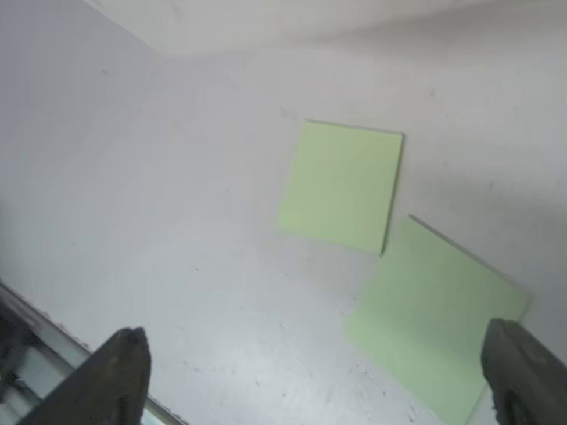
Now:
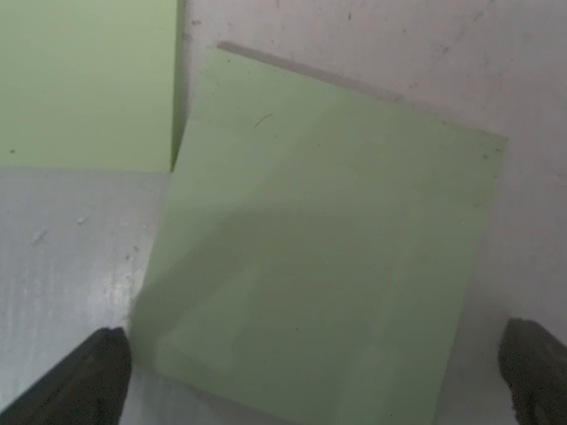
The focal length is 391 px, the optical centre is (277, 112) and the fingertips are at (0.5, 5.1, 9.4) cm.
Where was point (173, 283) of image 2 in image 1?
[364, 301]
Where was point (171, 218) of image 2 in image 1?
[376, 276]
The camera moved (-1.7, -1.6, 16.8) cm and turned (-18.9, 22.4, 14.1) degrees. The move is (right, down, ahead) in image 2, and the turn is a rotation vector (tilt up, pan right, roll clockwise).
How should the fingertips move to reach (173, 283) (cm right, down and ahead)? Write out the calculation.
Same point in image 1: (364, 301)
Lens distortion: small, but non-square pixels can throw off triangulation
Estimated depth ~ 9.7 cm
Right of the camera ~ -2.6 cm
Down from the camera ~ 4.0 cm
Offset = (right, down, depth) - fingertips = (-2.6, 4.0, 9.7) - (0.5, 5.1, 9.4) = (-3.1, -1.1, 0.3) cm
Would the fingertips close on that exact spot? maybe
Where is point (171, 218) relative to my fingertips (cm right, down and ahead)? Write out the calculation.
Same point in image 1: (376, 276)
Lens distortion: small, but non-square pixels can throw off triangulation
Estimated depth ~ 9.7 cm
Right of the camera = (x - centre x) * depth / focal length = (171 - 277) * 9.7 / 391 = -2.6 cm
Down from the camera = (y - centre y) * depth / focal length = (218 - 112) * 9.7 / 391 = 2.6 cm
Offset = (right, down, depth) - fingertips = (-2.6, 2.6, 9.7) - (0.5, 5.1, 9.4) = (-3.1, -2.5, 0.3) cm
Would the fingertips close on that exact spot? no
